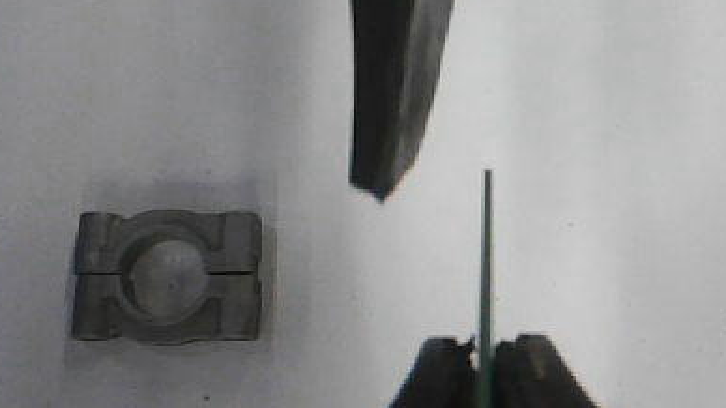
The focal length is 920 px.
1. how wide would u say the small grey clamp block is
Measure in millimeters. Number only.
53
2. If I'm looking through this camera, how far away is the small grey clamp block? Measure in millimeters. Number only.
270
